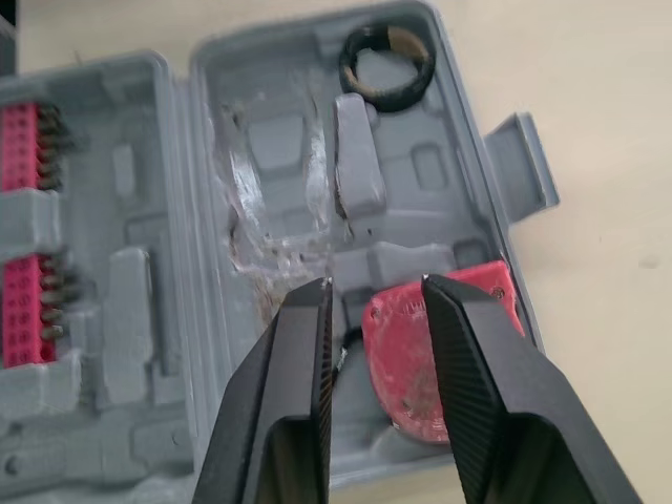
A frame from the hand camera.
Measured from the camera, the spot at pixel [358, 151] is 183 mm away.
The Euclidean distance from the spot at pixel [267, 352] to the spot at pixel [310, 117] measures 154 mm.
The distance from the spot at pixel [492, 155] to the spot at pixel [307, 165] is 81 mm.
